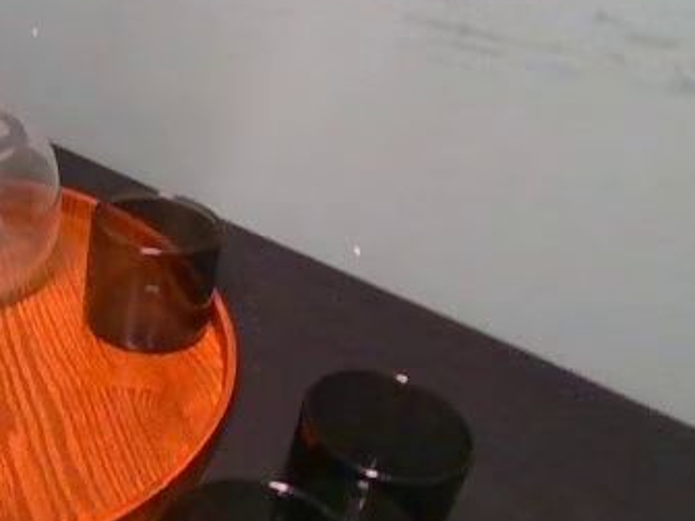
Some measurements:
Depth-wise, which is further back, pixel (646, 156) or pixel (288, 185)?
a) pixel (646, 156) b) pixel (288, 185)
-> b
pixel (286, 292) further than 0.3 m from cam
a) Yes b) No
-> a
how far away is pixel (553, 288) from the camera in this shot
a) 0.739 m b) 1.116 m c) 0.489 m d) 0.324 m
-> c
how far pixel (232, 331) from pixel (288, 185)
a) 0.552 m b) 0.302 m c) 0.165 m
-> c
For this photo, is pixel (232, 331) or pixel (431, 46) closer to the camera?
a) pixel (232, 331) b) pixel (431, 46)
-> a
